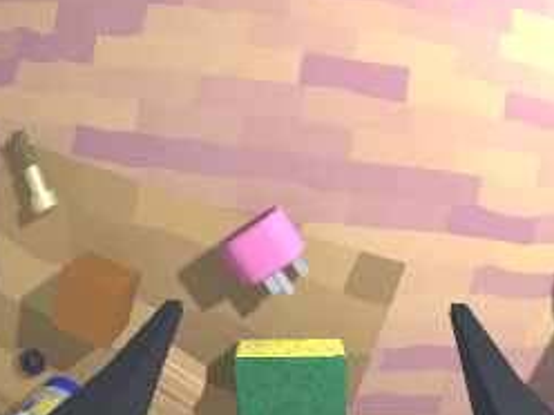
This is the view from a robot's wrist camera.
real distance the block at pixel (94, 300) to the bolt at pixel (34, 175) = 9.4 centimetres
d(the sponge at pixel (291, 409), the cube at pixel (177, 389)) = 7.5 centimetres
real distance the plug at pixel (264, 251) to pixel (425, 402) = 18.2 centimetres
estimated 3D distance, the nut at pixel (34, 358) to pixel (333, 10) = 33.2 centimetres
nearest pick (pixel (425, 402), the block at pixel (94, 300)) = the block at pixel (94, 300)
